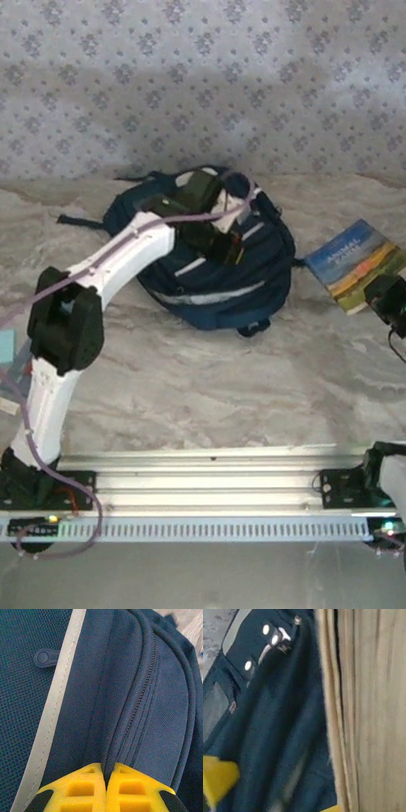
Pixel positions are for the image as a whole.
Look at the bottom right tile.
Of the spot at (319, 741) and the book near (386, 645), the camera is farther from the spot at (319, 741).
The spot at (319, 741) lies at a distance from the book near (386, 645) of about 32 cm.
distance from the spot at (257, 774) to the spot at (310, 787) is roughly 5 cm
Looking through the camera, the spot at (257, 774) is about 35 cm away.
